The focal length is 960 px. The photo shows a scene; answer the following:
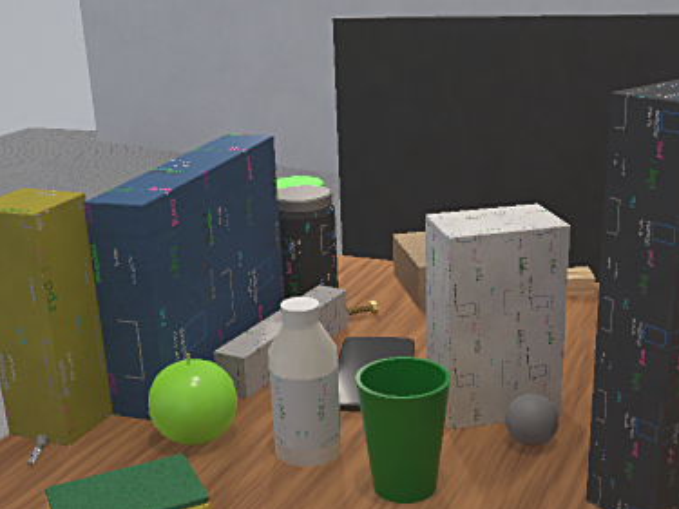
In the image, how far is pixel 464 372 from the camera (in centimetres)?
80.2

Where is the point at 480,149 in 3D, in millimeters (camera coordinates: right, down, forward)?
(198, -147, 1362)

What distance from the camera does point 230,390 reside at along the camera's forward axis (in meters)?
0.798

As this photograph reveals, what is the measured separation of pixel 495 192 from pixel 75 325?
28.91 inches

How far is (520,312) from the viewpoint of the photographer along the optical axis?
795 mm

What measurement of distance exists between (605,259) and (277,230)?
0.482 meters

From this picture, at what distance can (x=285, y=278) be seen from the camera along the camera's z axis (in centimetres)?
108.4

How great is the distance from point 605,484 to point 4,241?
50.0cm

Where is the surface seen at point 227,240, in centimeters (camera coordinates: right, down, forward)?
(-11.0, -1.4, 93.8)

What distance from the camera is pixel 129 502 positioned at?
2.204 feet

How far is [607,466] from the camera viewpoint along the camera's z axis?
2.239 ft

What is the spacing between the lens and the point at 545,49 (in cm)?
128.4

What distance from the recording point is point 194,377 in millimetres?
784
